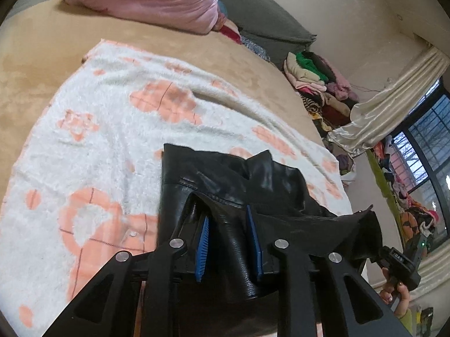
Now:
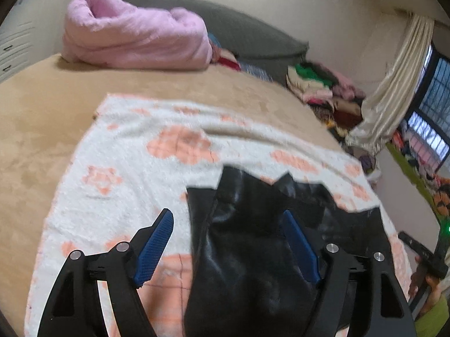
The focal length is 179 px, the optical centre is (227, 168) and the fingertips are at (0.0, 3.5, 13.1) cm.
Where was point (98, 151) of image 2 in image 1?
[79, 95]
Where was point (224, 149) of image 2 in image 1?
[208, 113]
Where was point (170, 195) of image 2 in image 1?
[145, 150]
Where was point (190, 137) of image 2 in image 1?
[176, 94]
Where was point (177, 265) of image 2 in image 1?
[141, 226]
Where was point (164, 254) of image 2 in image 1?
[130, 212]
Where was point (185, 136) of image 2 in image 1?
[172, 92]
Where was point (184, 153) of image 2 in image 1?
[167, 110]
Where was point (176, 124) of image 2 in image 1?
[165, 79]
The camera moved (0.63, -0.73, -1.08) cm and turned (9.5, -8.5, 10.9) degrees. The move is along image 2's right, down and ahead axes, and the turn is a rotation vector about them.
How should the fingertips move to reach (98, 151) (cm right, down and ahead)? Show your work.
Same point in image 1: (79, 95)
Lens distortion: too large to triangulate
Depth by eye: about 24.5 cm
Right of the camera: about -21.8 cm
Down from the camera: about -2.8 cm
Offset = (right, down, depth) - fingertips = (-21.8, -2.8, 24.5) - (0.0, 3.5, 13.1) = (-21.8, -6.3, 11.4) cm
Would closing now pinch that exact spot? no
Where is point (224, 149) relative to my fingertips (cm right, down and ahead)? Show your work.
Same point in image 1: (208, 113)
Lens distortion: small
With the camera's turn undone = (208, 113) rotated by (-9.5, 8.5, -10.9) degrees = (228, 146)
Parallax in x = 228 - 224 = 4 px, too small to triangulate
Depth by eye: about 38.3 cm
Right of the camera = (x - centre x) * depth / focal length = (224 - 227) * 38.3 / 179 = -0.6 cm
Down from the camera = (y - centre y) * depth / focal length = (149 - 168) * 38.3 / 179 = -4.1 cm
Offset = (right, down, depth) - fingertips = (-0.6, -4.1, 38.3) - (0.0, 3.5, 13.1) = (-0.6, -7.6, 25.2) cm
Would closing now pinch that exact spot? no
